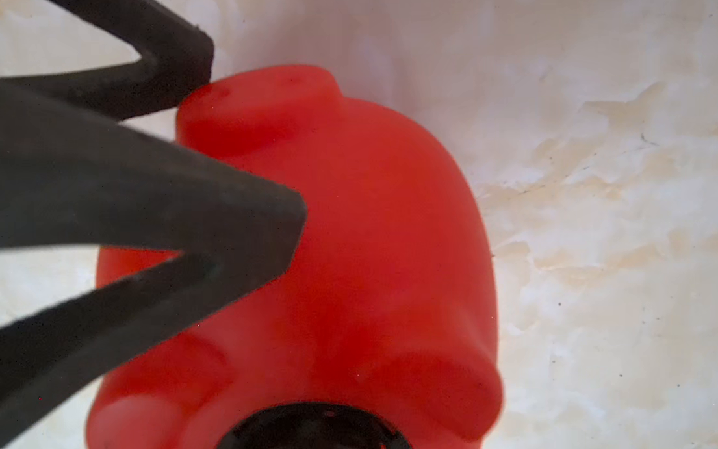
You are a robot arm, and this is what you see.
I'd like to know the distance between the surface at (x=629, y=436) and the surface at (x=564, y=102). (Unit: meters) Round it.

Approx. 0.15 m

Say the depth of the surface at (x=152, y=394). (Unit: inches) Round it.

Approx. 3 in

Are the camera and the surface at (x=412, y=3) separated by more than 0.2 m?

No

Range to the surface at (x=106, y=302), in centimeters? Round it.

Approx. 6 cm

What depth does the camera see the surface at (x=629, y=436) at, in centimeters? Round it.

Approx. 21 cm

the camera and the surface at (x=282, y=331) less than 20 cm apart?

Yes

